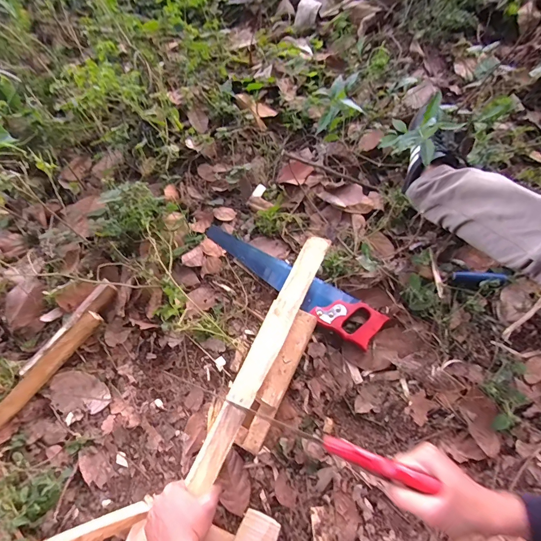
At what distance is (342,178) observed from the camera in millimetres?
856

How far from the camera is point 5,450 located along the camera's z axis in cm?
64.6

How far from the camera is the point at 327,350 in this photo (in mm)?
704

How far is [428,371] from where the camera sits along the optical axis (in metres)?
0.666

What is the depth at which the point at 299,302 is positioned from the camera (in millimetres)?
642

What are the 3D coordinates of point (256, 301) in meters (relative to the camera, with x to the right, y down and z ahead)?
(-0.032, 0.067, 0.765)

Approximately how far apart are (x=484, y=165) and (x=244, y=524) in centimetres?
87.2

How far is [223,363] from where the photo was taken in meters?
0.705

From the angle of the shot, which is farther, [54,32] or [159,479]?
[54,32]

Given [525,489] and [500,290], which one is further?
[500,290]

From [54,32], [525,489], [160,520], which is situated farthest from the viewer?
[54,32]

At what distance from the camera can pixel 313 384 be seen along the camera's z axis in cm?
68.5

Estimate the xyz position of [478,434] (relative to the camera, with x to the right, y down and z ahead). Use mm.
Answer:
(367, 289, 613)

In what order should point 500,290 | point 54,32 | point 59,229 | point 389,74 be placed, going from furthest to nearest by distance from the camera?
point 54,32, point 389,74, point 59,229, point 500,290

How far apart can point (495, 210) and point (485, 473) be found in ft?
1.477

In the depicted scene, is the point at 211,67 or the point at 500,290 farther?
the point at 211,67

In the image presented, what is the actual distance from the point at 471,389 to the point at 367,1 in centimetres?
130.4

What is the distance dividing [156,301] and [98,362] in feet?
0.558

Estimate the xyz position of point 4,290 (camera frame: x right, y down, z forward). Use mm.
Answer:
(-579, 45, 758)

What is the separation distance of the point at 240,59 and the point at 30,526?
1286 millimetres

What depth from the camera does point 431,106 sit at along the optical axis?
0.640 meters

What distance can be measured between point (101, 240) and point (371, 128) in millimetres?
726

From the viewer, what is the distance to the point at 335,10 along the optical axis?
1287mm
